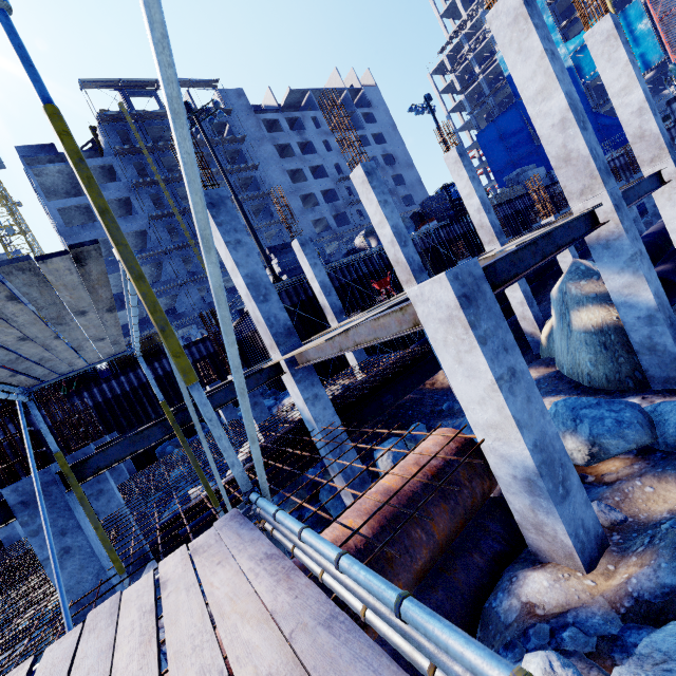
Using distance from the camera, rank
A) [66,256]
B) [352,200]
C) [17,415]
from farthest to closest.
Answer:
[352,200], [17,415], [66,256]

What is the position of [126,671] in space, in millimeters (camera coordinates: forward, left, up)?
(1312, 822, -1294)

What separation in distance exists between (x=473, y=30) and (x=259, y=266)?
76671 millimetres

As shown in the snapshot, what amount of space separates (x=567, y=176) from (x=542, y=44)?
230 centimetres

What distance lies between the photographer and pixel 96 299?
3029 millimetres

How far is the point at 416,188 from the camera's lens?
205ft

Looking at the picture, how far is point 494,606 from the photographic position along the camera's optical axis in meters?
3.81

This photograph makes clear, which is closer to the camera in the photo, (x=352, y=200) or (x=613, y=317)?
(x=613, y=317)

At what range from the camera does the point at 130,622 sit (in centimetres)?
162

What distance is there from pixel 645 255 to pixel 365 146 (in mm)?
63056

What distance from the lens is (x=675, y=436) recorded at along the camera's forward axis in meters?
4.93

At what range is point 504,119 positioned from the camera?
57031 millimetres

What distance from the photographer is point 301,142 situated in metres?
51.7

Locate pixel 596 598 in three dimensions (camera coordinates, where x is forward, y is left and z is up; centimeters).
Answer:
(333, -254, -257)

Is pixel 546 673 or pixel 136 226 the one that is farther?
pixel 136 226

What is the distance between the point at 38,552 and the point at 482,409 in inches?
269

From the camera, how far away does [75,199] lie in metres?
35.3

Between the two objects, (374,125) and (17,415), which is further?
(374,125)

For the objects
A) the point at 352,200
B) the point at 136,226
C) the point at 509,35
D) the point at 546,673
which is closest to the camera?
the point at 546,673

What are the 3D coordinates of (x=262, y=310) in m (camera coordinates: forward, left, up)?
(7.74, 1.73, 0.64)

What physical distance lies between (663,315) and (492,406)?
5191mm

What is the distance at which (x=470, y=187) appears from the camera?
12977mm

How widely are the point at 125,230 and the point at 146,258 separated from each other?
357cm
